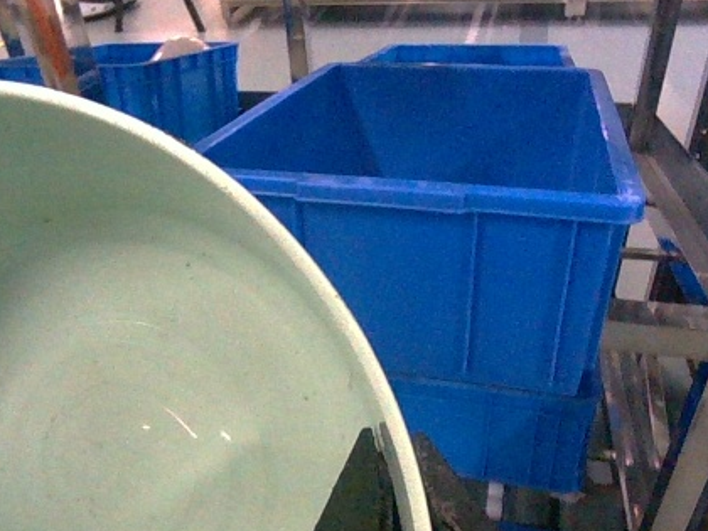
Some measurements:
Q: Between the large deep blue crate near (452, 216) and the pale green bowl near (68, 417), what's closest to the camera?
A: That would be the pale green bowl.
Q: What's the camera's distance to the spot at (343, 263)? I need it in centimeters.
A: The spot at (343, 263) sits about 51.7 cm away.
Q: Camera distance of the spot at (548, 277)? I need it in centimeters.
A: It's 48.0 cm away.
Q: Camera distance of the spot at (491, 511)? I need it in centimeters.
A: Roughly 94.6 cm.
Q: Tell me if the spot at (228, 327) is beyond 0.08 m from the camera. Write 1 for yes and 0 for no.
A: 1
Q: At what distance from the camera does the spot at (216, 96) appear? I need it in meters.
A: The camera is 1.290 m from the spot at (216, 96).
